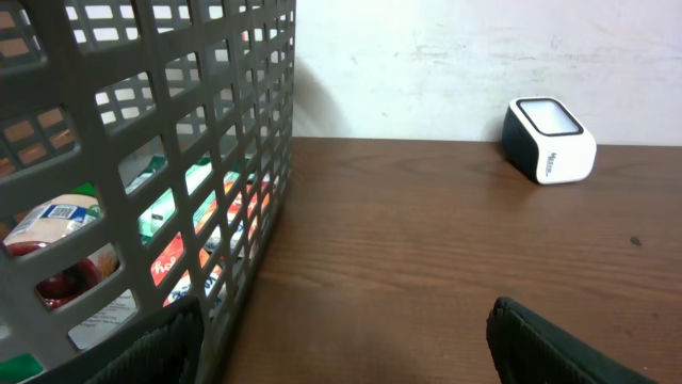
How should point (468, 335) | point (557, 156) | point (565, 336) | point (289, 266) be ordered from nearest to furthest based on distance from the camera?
point (565, 336), point (468, 335), point (289, 266), point (557, 156)

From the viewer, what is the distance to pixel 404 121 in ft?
1.94

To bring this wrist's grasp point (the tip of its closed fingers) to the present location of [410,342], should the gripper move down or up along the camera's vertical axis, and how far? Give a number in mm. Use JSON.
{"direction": "down", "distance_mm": 85}

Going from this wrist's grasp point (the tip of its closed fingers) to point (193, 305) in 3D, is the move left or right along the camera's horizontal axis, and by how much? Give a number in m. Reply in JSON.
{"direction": "left", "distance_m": 0.040}

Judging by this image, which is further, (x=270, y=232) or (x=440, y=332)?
(x=270, y=232)

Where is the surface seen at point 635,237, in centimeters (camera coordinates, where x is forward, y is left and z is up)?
(38.2, -32.6, -5.0)

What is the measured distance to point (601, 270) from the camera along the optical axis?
0.34 meters

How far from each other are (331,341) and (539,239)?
257 millimetres

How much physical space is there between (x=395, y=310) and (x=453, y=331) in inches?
1.92

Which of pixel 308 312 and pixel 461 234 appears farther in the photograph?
pixel 461 234

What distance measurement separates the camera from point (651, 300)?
1.004 feet

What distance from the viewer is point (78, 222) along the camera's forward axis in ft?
0.79

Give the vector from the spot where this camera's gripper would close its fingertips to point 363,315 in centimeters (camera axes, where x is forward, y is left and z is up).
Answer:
(19.9, -1.9, -7.1)

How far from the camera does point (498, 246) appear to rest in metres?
0.37

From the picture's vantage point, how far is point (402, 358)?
26.0 centimetres

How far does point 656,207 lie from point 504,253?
0.24m

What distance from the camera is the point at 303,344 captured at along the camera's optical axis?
271 mm

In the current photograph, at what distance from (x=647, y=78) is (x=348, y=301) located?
59.0 cm

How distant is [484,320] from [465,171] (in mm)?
270

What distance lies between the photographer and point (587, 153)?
45.7 centimetres

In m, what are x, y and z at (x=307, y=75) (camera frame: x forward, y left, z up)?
(0.562, 0.058, 0.190)

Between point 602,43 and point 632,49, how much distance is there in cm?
4.7

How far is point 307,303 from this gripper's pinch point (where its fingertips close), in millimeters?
222

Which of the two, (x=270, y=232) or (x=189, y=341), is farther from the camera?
(x=270, y=232)

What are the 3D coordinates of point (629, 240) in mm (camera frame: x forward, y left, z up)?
(376, -315, -53)

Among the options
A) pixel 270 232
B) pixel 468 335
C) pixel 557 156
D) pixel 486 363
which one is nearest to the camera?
pixel 486 363

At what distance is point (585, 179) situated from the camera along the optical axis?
0.49 m
